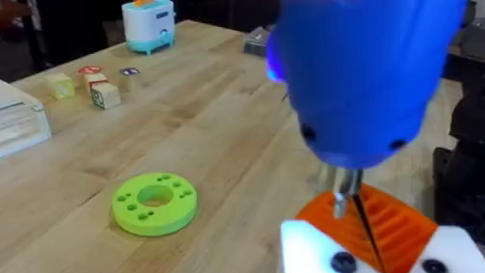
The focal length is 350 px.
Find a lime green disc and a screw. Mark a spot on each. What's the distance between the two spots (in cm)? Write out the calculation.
Lime green disc: pixel (155, 198), depth ≈ 40.1 cm
Screw: pixel (343, 264), depth ≈ 11.6 cm
Difference across the image ≈ 15.3 cm
Depth difference = 40.1 - 11.6 = 28.5 cm
Total distance = √(difference across the image² + depth difference²) = √(15.3² + 28.5²) = 32.3 cm
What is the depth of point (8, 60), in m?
2.726
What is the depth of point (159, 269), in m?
0.333
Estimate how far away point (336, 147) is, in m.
0.092
